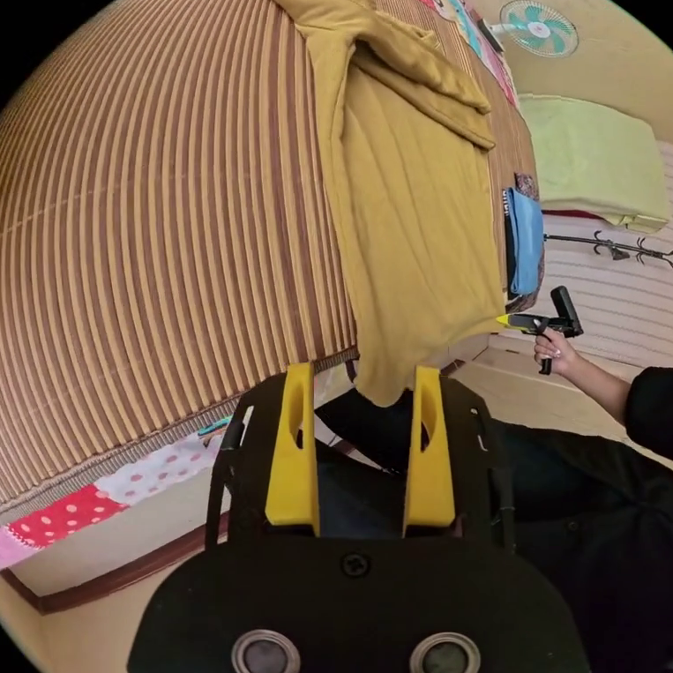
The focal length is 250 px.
**Question:** For this image, determine the depth of pixel (x=316, y=314). Give it in centimetres. Digits only.
**Answer:** 24.8

**Question:** From where the camera sits, does pixel (x=317, y=355) lie nearer than pixel (x=509, y=270)? Return a boolean.
**Answer:** true

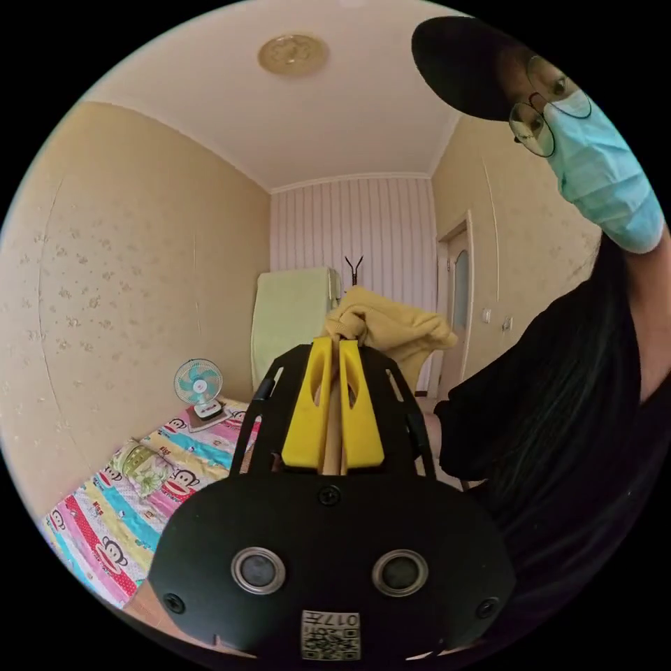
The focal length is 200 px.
**Question:** For this image, determine the depth of pixel (x=260, y=373). Give it in centimetres. Digits only.
**Answer:** 218.5

**Question:** From where the camera sits, does pixel (x=368, y=175) lie nearer than pixel (x=165, y=372)? Return a boolean.
**Answer:** false

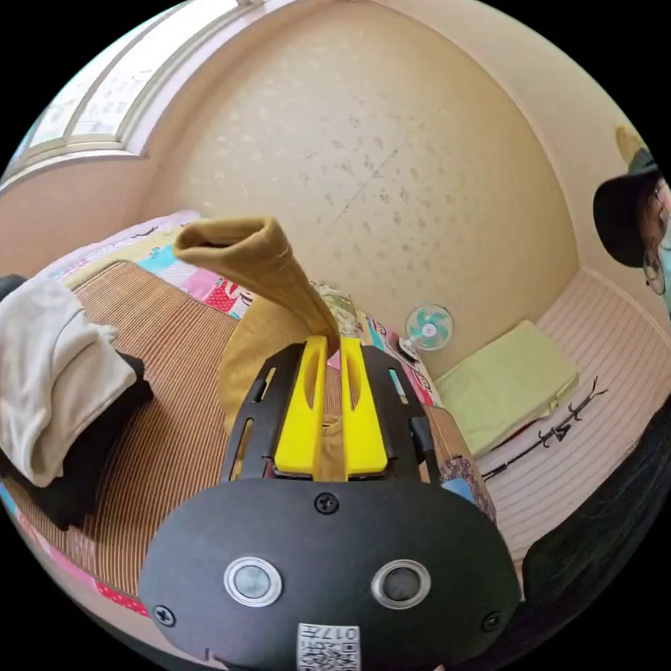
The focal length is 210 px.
**Question:** For this image, determine the depth of pixel (x=202, y=448). Give it in centimetres. Digits only.
**Answer:** 36.1

**Question:** From where the camera sits, does pixel (x=240, y=213) lie nearer than pixel (x=488, y=333)? Return a boolean.
**Answer:** true

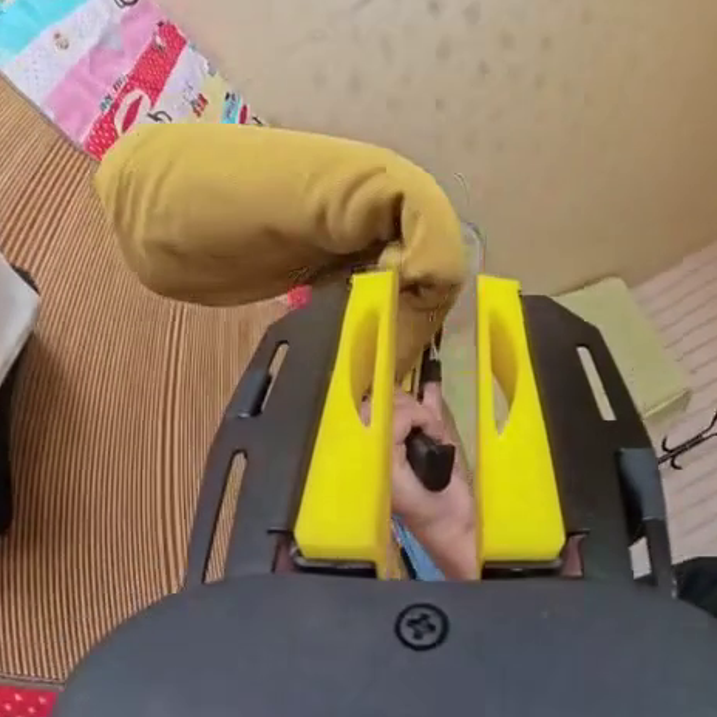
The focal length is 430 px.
**Question:** For this image, determine the depth of pixel (x=238, y=328). Give it in centimetres. Digits only.
**Answer:** 94.5

**Question:** From where the camera sits, does pixel (x=702, y=390) lie nearer than pixel (x=521, y=54)? Return a boolean.
**Answer:** false

